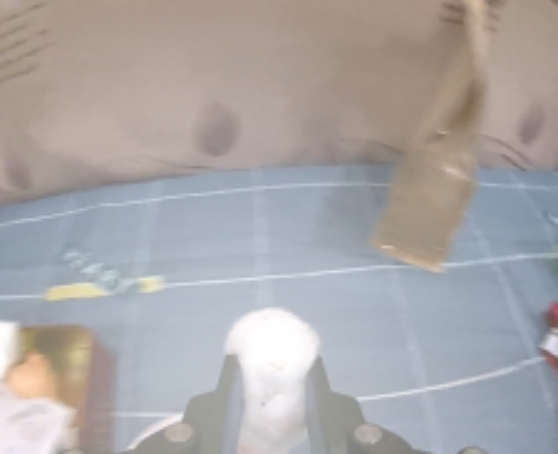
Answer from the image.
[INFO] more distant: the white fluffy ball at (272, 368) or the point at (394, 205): The point at (394, 205).
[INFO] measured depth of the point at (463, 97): 0.21 m.
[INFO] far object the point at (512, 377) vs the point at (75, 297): The point at (75, 297).
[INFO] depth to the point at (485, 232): 0.37 m.
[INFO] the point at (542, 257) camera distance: 0.34 m.
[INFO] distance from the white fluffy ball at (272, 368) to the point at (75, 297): 0.30 m.
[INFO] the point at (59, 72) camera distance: 0.30 m.
